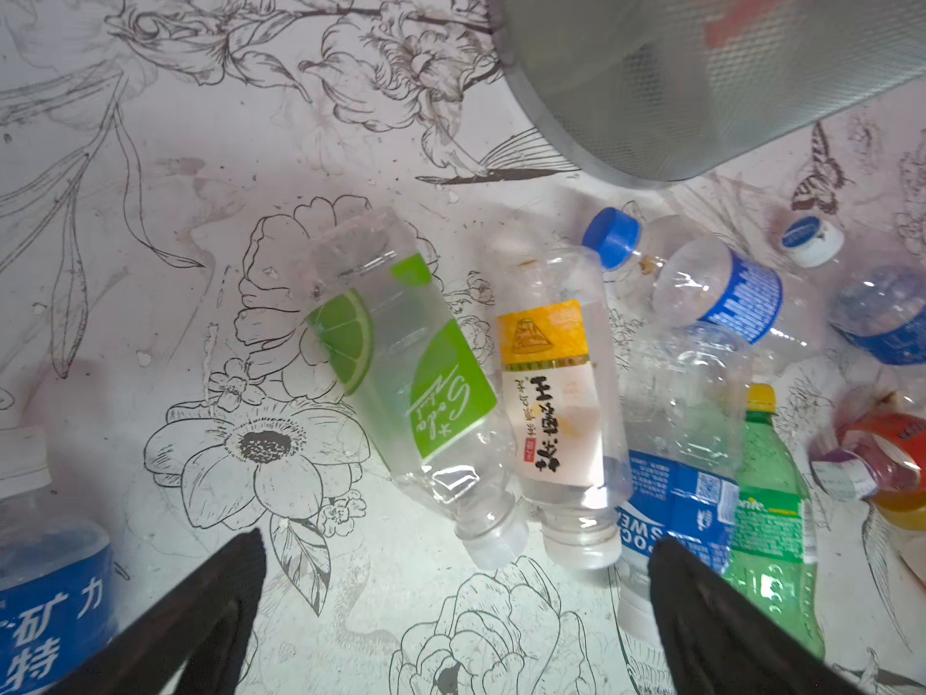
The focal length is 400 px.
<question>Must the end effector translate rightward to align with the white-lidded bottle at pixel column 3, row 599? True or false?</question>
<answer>false</answer>
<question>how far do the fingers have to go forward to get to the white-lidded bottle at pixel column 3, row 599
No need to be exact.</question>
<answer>10 mm</answer>
